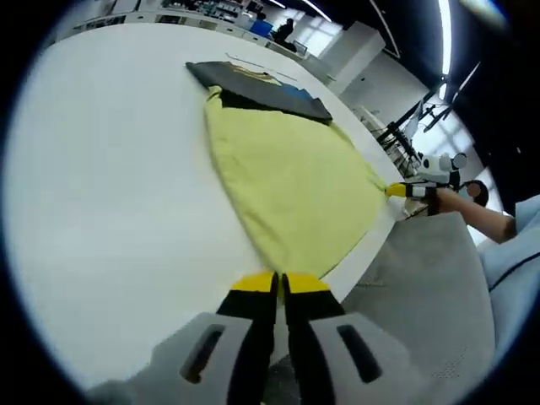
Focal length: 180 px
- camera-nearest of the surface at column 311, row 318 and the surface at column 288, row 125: The surface at column 311, row 318.
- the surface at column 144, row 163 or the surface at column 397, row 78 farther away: The surface at column 397, row 78.
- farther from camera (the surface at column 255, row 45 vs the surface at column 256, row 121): The surface at column 255, row 45.
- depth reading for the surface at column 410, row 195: 13 in.
